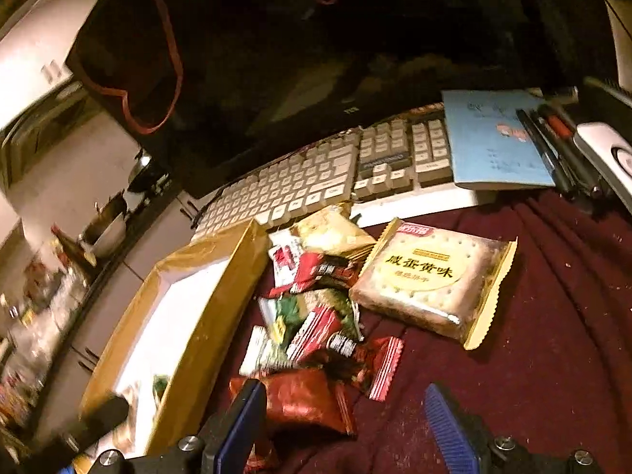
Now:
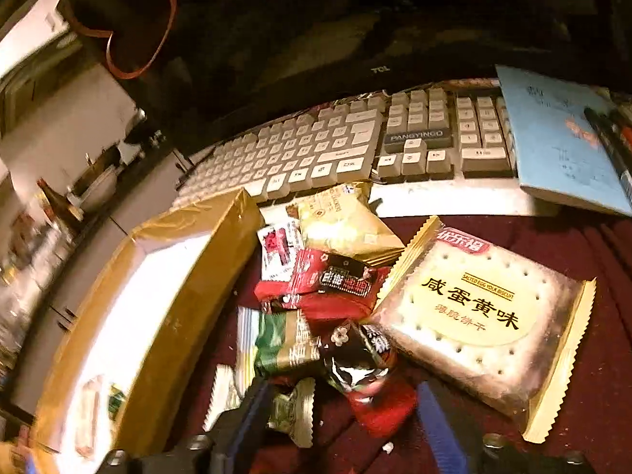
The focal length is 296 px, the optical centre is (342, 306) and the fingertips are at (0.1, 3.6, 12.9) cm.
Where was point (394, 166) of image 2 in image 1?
[367, 187]
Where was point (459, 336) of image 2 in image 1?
[411, 287]
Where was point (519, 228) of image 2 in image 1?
[463, 216]
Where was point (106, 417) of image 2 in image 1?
[148, 408]
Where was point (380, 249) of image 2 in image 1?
[359, 246]
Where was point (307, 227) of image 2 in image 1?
[306, 238]
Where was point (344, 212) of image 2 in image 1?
[331, 224]
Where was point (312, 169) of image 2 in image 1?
[305, 198]
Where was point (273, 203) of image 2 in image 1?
[278, 229]
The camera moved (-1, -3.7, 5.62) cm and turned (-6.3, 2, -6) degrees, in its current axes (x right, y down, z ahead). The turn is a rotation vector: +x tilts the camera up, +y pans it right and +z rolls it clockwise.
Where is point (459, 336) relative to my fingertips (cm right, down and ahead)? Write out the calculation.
Same point in image 1: (411, 287)
Lens distortion: small
Without the rotation = (411, 287) rotated by (6.3, -2, 6) degrees = (404, 261)
Parallax in y = 261 - 336 = -75 px
Pixels from centre = 261 - 306 = -45 px
Depth = (focal length · move down - pixels from centre · move ahead) / parallax = (296 · (-3.7) - (-45) · 5.62) / (-75) = (-1095.2 - (-252.9)) / (-75) = -842.3 / (-75) = 11.2 cm
Right of the camera ≈ 4.8 cm
Down from the camera ≈ 1.2 cm
Offset = (right, down, depth) - fingertips = (4.8, 1.2, 11.2) - (0.1, 3.6, 12.9) = (4.7, -2.4, -1.7) cm
Between the fingers? no
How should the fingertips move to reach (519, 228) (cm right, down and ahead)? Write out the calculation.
Same point in image 1: (463, 216)
Lens distortion: too large to triangulate
Estimated depth ≈ 14.8 cm
Right of the camera ≈ 10.4 cm
Down from the camera ≈ -4.6 cm
Offset = (right, down, depth) - fingertips = (10.4, -4.6, 14.8) - (0.1, 3.6, 12.9) = (10.3, -8.2, 1.9) cm
Between the fingers? no
